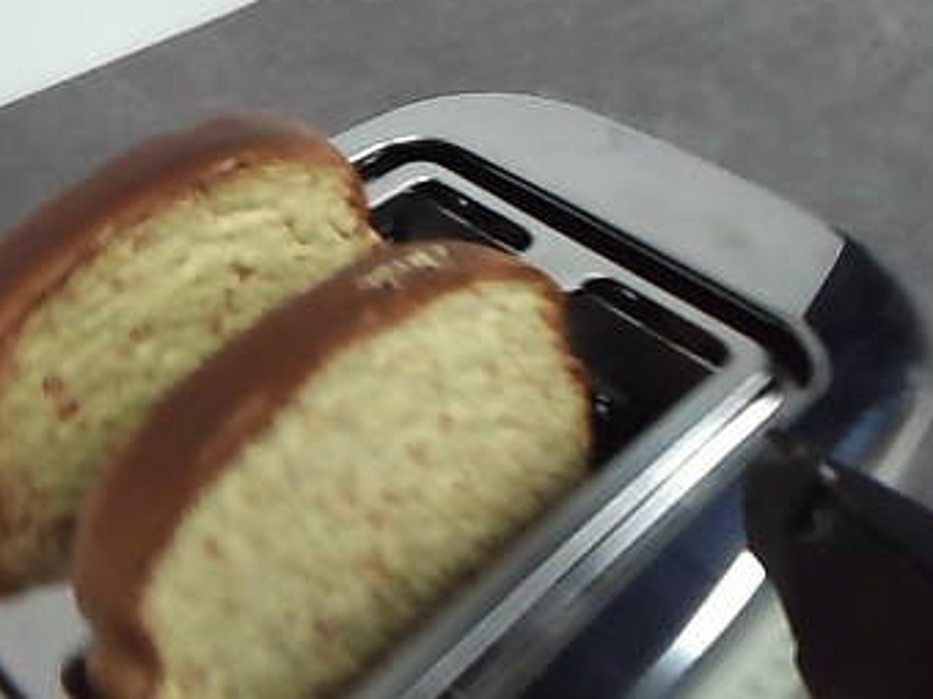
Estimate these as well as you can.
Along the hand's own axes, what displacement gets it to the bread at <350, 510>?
0.1 inches left, 1.9 inches down, 2.6 inches forward.
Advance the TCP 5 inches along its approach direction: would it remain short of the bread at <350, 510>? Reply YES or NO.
NO.
